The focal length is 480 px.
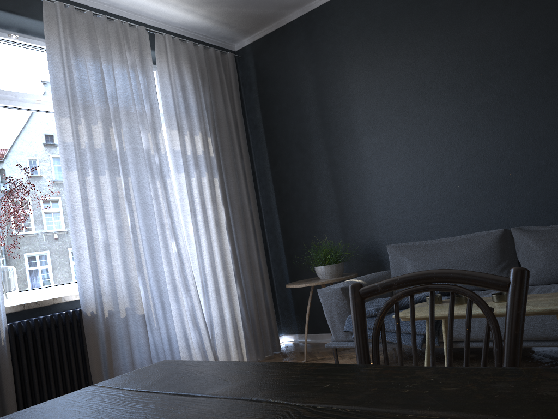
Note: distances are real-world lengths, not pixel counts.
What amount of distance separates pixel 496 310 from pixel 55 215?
289cm

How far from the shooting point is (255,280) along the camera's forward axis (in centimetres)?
426

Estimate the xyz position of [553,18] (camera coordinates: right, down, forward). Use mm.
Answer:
(1789, -1289, 3144)

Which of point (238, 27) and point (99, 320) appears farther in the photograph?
point (238, 27)

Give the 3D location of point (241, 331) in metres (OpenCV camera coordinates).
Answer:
(-0.31, 0.94, 3.98)

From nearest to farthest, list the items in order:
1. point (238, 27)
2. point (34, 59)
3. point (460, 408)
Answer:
point (460, 408) < point (34, 59) < point (238, 27)

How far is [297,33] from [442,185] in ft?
6.36

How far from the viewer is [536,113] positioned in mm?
3235

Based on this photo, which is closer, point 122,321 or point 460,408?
point 460,408

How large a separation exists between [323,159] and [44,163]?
2.24 metres

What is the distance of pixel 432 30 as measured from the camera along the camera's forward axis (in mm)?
3637

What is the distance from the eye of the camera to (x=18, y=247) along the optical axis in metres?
2.90

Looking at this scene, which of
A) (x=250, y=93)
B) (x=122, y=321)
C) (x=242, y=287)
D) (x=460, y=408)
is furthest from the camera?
(x=250, y=93)

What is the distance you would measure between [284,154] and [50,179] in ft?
6.75

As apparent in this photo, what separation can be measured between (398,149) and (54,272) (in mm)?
2715

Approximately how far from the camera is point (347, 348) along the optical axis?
3.24 m

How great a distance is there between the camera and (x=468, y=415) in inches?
17.2

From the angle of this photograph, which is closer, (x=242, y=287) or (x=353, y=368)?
(x=353, y=368)

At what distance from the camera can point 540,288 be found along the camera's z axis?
2.85 metres

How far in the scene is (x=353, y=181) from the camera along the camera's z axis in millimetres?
4127

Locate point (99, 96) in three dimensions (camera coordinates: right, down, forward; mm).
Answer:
(-1247, -842, 3367)

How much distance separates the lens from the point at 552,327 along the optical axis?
2.38m

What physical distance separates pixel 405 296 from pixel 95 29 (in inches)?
132
